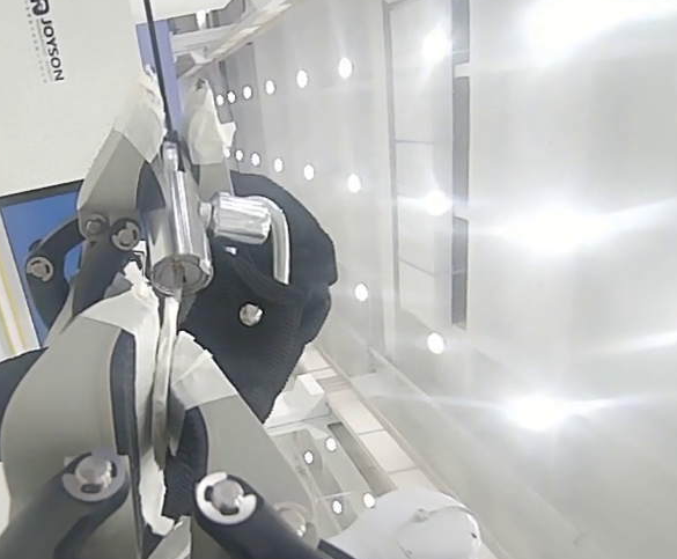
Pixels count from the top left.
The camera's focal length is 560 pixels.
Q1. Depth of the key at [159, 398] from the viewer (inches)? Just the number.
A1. 4.6

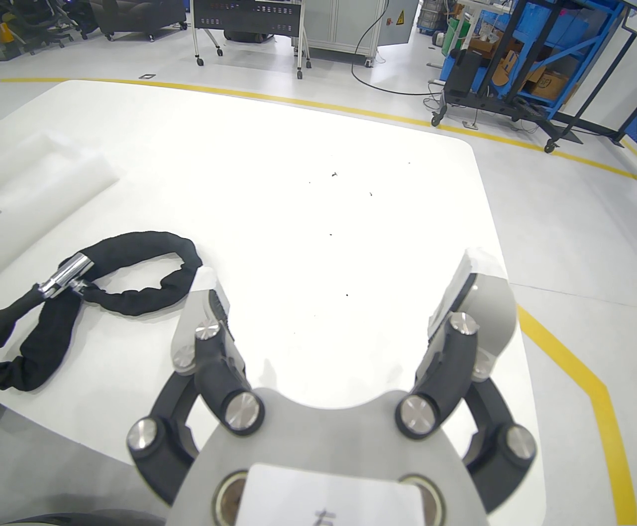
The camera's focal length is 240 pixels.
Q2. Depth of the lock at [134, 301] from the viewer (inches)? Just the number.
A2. 9.1

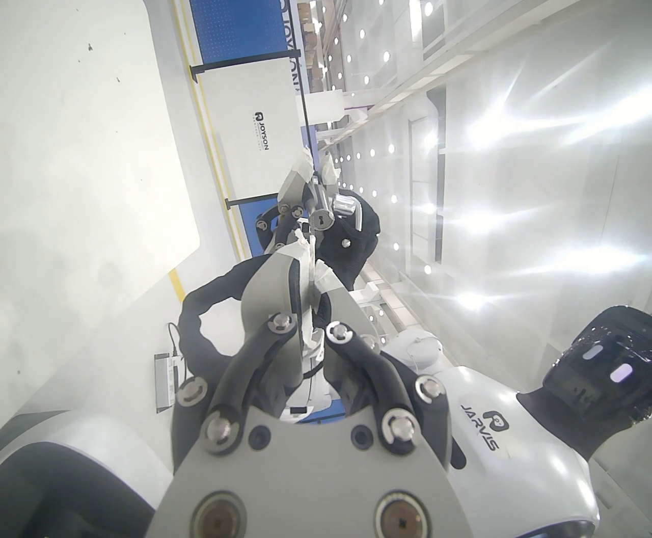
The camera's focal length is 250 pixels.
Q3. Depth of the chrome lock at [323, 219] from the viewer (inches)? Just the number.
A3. 6.6

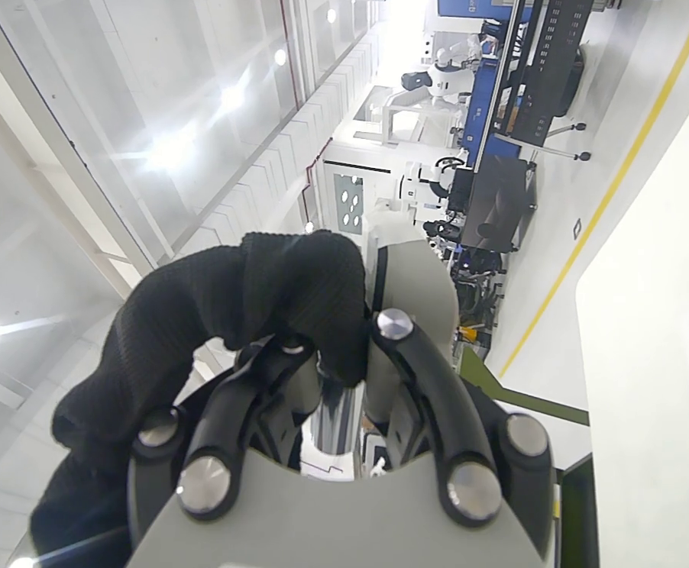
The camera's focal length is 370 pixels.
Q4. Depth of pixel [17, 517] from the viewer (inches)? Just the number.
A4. 131.7

